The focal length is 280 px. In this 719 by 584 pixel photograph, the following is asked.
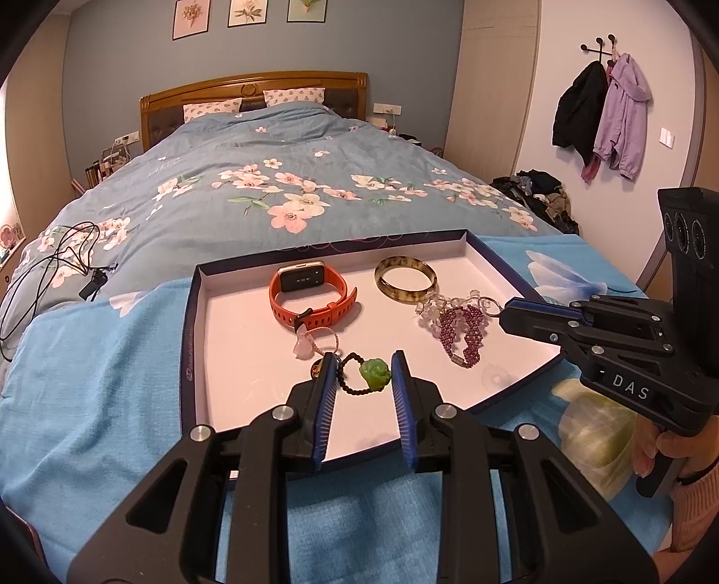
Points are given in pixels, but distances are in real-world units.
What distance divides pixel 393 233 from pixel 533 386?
35.3 cm

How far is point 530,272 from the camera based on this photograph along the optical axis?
1.019 ft

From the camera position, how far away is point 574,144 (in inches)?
39.56

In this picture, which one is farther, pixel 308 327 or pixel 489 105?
pixel 489 105

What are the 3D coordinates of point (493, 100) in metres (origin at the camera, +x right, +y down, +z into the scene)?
(1.017, -1.467, 1.601)

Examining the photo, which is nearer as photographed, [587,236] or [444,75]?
[587,236]

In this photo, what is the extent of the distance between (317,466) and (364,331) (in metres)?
0.151

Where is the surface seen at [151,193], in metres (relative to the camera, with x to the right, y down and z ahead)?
(-0.617, -0.280, 0.597)

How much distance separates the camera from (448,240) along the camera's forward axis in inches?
12.08

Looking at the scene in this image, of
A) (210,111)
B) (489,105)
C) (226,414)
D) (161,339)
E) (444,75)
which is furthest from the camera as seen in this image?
(444,75)

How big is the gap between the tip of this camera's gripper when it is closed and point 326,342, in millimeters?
79

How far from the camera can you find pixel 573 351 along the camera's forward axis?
10.5cm

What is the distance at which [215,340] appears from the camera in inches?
7.62

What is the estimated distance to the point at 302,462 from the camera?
0.066m

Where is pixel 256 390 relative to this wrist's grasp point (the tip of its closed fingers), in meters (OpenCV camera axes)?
(-0.071, 0.033, 0.037)

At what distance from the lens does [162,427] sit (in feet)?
0.428

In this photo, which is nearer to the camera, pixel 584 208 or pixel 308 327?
pixel 308 327

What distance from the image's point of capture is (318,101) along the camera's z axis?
1583 millimetres

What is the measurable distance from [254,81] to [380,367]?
2179 millimetres

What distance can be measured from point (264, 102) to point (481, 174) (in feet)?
5.795

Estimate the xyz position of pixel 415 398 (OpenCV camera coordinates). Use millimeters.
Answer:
(18, 37, 87)

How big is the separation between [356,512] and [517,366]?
16.7 centimetres

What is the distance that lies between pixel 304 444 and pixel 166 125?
90.17 inches

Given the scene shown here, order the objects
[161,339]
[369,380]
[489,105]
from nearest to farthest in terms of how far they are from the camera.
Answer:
[369,380] < [161,339] < [489,105]

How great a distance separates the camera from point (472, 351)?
8.16 inches

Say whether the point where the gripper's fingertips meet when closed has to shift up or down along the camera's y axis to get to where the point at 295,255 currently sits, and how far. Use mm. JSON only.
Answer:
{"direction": "up", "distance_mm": 66}

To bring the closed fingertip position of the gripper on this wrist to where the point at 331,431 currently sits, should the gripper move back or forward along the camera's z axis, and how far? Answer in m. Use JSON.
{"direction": "forward", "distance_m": 0.023}
